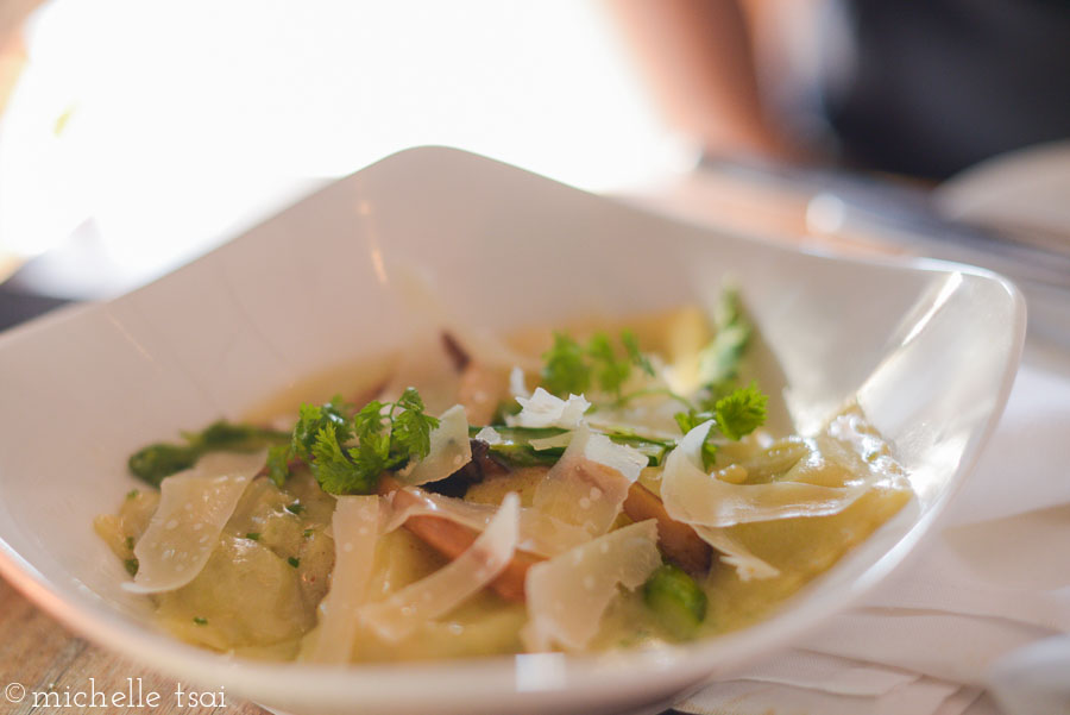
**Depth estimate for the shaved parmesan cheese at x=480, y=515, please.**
I'd estimate 22.0 cm.

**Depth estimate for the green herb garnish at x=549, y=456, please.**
I'd estimate 23.7 cm.

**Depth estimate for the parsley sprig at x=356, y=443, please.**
I'd estimate 24.3 cm.

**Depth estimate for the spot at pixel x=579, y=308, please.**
I'd estimate 34.3 cm.

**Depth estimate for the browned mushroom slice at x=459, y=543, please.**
I'd estimate 21.6 cm.

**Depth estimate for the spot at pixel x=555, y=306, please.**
I'd estimate 34.2 cm.

